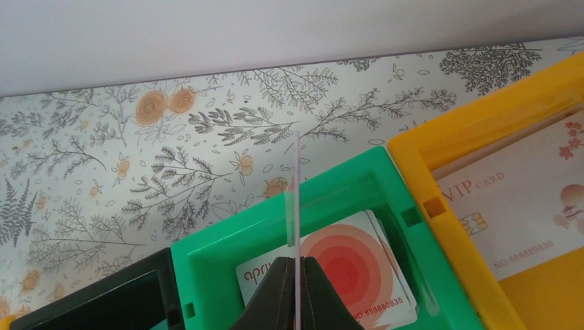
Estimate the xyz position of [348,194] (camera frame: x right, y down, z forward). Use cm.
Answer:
(2.7, 1.3, 14.5)

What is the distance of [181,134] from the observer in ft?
0.921

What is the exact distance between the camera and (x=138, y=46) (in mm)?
266

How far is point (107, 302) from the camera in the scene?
0.172 meters

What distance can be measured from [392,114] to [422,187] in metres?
0.108

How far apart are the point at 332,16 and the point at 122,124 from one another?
0.797 ft

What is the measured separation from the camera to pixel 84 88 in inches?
14.12

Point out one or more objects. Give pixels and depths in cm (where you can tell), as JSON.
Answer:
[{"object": "thin credit card", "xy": [296, 199]}, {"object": "green bin", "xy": [221, 276], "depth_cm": 16.4}]

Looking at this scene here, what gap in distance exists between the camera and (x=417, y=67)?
220 millimetres

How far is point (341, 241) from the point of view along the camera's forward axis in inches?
6.40

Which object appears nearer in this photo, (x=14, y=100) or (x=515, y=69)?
(x=515, y=69)

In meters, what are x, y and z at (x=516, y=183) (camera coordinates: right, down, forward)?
(0.110, 0.008, 0.145)

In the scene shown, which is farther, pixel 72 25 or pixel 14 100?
pixel 14 100

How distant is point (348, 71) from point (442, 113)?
0.261 ft

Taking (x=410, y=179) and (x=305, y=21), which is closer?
(x=410, y=179)

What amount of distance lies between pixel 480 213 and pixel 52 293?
0.362 metres

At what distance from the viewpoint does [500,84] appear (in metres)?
0.198

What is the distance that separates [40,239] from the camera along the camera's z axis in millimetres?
305
